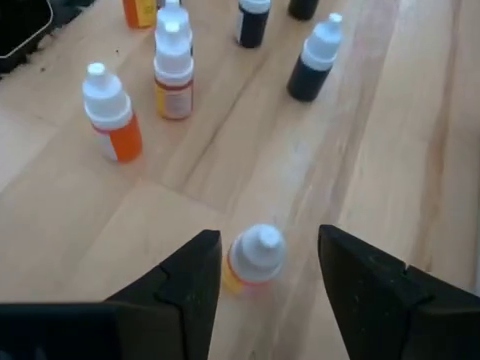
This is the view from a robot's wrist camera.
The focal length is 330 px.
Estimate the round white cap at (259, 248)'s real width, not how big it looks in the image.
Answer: 1.7 cm or so.
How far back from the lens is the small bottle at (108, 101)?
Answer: I'd say 12.3 cm.
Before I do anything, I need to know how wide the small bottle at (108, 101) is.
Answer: 1.7 cm or so.
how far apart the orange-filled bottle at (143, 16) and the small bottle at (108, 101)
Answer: That's roughly 9.6 cm.
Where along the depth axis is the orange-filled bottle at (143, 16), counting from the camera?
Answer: The depth is 19.1 cm.
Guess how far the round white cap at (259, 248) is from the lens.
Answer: Close to 9.9 cm.
